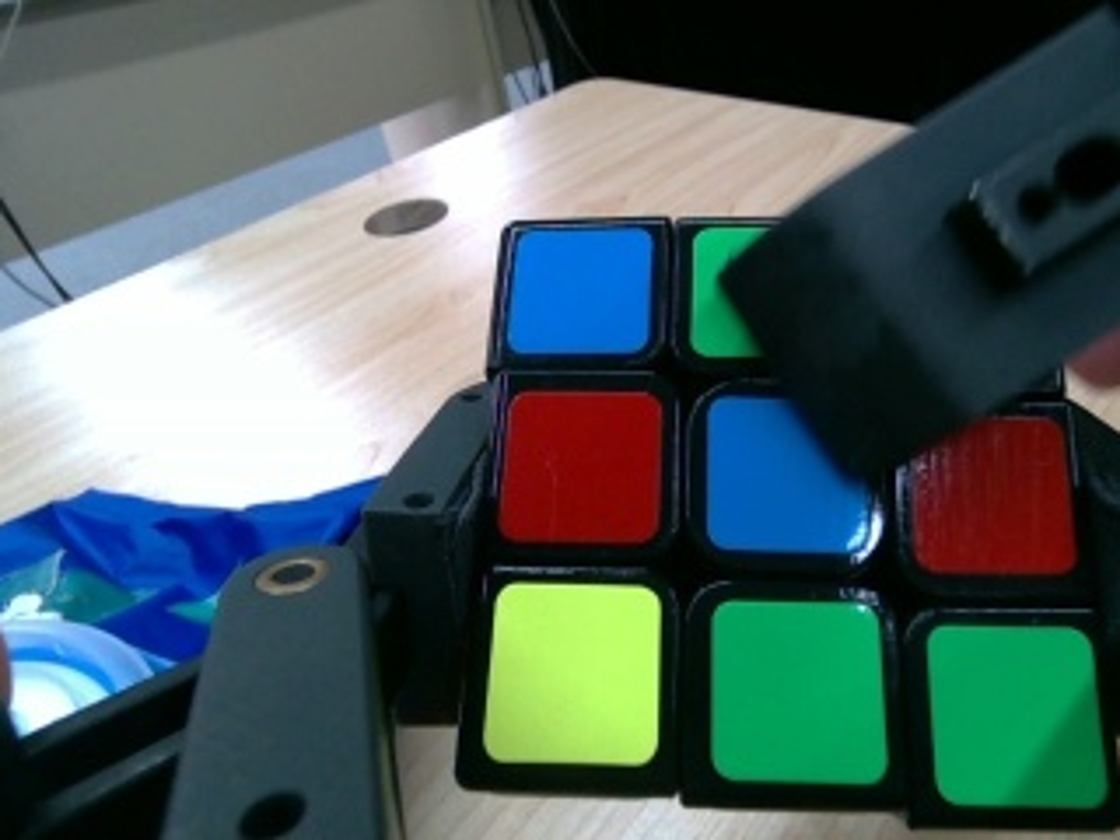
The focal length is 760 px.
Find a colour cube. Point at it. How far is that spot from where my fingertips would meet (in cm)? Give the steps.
Where the fingertips would meet: at (743, 463), depth ~ 11.2 cm
Colour cube: at (785, 635), depth ~ 7.2 cm
Forward = object depth - fingertip depth = 7.2 - 11.2 = -4.0 cm
Right of the fingertips ~ 0.0 cm
Down from the fingertips ~ 1.4 cm
Straight-line distance = sqrt(forward**2 + right**2 + down**2) = sqrt((-4.0)**2 + 0.0**2 + 1.4**2) = 4.2 cm
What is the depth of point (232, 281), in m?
0.401
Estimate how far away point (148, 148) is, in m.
1.325
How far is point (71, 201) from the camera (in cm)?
127.4
